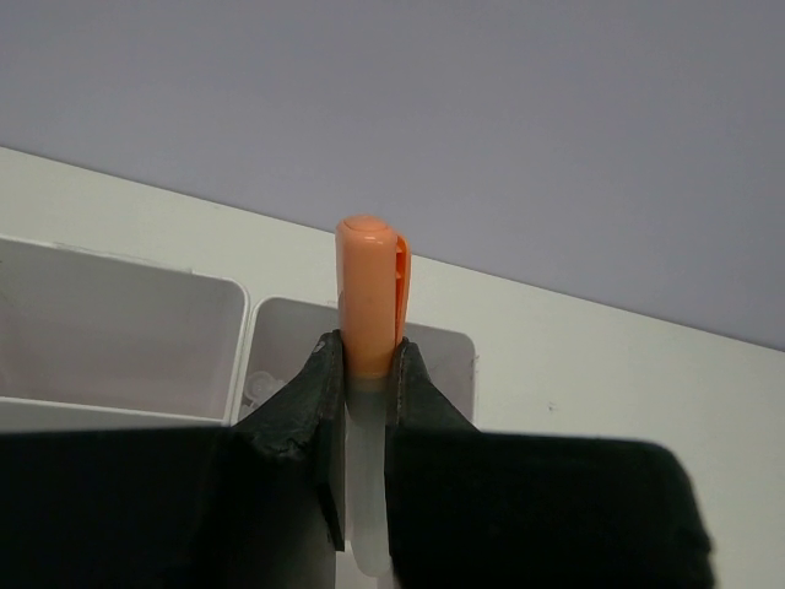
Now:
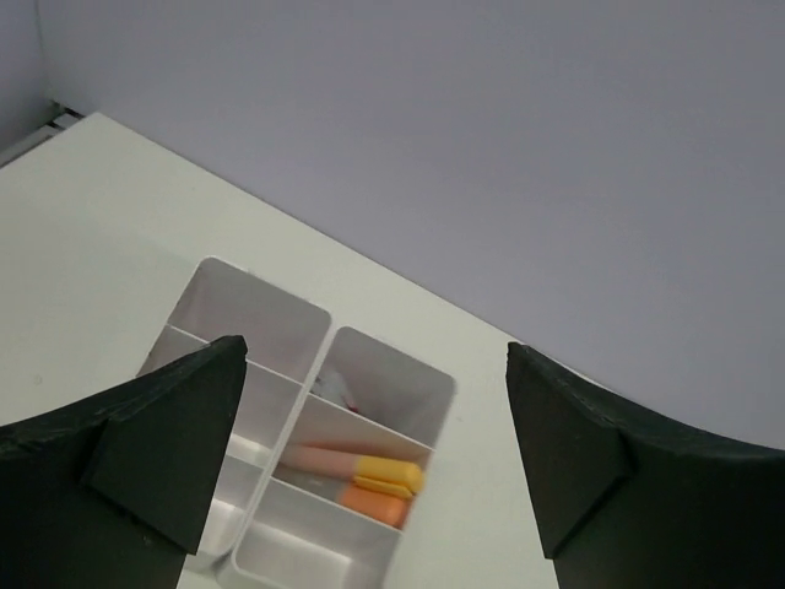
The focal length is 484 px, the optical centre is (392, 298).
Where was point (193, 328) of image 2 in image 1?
[8, 379]
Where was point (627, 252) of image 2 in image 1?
[609, 122]
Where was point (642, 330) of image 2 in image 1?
[636, 222]
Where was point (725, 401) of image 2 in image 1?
[734, 282]
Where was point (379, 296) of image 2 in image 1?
[311, 265]
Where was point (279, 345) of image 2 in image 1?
[171, 364]
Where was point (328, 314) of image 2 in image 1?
[234, 286]
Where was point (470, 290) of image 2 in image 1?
[423, 228]
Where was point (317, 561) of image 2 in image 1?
out of view
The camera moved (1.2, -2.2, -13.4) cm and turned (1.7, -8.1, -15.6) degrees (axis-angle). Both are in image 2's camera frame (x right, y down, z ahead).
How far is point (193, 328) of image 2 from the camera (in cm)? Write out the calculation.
Same point in image 1: (8, 379)
Lens distortion: small
Without the rotation = (8, 379) rotated by (-1.7, 8.1, 15.6) degrees = (99, 297)
Parallax in x = 99 - 193 = -94 px
Pixels from centre = 99 - 392 = -293 px
Depth = (focal length * move right - pixels from centre * move ahead) / parallax = (484 * 1.2 - (-293) * (-13.4)) / (-94) = (580.8 - 3926.2) / (-94) = -3345.4 / (-94) = 35.6 cm
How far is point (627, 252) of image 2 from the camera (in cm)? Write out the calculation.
Same point in image 1: (609, 122)
Lens distortion: small
Without the rotation = (609, 122) rotated by (-1.7, 8.1, 15.6) degrees = (736, 203)
Parallax in x = 736 - 627 = 109 px
Pixels from centre = 736 - 392 = 344 px
Depth = (focal length * move right - pixels from centre * move ahead) / parallax = (484 * 1.2 - 344 * (-13.4)) / 109 = (580.8 - (-4609.6)) / 109 = 5190.4 / 109 = 47.6 cm
